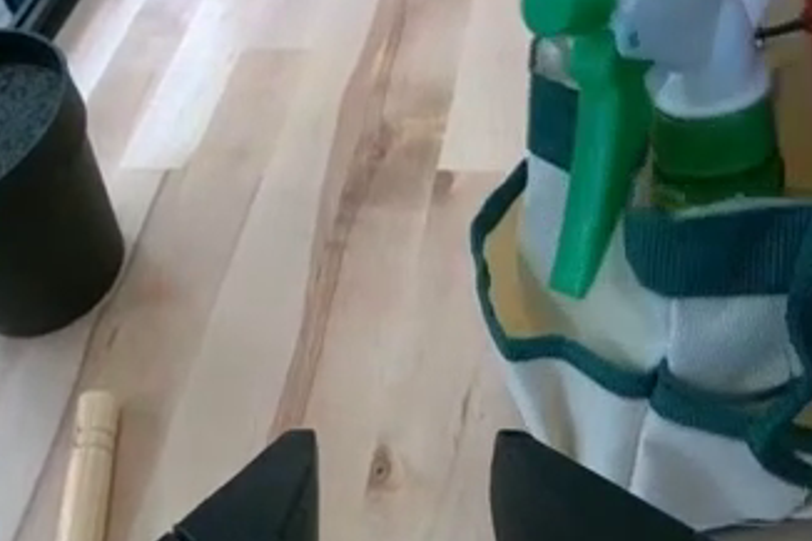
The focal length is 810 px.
how far forward must the claw go to be level with the handle at <85, 499>
In cm, please. 17.4 centimeters
Is the tool tip left of the handle at <85, 499>? Yes or no? no
